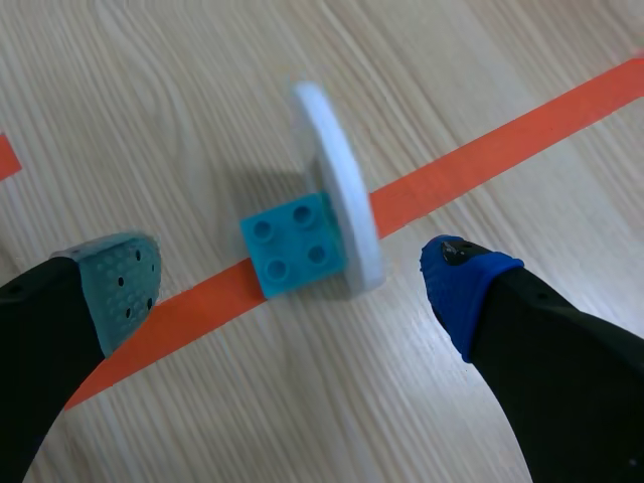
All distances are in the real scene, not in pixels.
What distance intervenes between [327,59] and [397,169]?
0.227 ft

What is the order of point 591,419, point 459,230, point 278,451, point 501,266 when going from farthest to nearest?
point 459,230 → point 278,451 → point 501,266 → point 591,419

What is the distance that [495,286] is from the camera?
9.3 cm

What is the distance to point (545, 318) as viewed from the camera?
0.077 m

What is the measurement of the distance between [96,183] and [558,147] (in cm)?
22.9

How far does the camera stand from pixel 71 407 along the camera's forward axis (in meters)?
0.161

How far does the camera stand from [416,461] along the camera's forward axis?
165 millimetres

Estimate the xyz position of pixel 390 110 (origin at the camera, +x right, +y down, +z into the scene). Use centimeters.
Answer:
(3.2, -6.6, 20.0)

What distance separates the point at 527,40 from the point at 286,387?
220 millimetres

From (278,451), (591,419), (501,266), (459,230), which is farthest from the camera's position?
(459,230)

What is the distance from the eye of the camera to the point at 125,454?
15.9 cm

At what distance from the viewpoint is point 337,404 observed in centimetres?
16.8

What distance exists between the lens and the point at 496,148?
19.9 centimetres

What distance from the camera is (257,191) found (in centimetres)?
18.6

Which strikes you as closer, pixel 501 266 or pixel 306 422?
pixel 501 266

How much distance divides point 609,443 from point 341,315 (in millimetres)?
120

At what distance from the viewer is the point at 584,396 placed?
0.224ft

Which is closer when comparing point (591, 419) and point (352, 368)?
point (591, 419)

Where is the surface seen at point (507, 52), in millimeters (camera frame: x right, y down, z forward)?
(97, -102, 211)

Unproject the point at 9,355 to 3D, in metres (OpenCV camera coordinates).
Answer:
(-0.064, 0.023, 0.078)

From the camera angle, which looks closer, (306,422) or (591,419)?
(591,419)

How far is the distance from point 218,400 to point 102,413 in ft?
0.158

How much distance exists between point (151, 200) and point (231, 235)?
0.041m
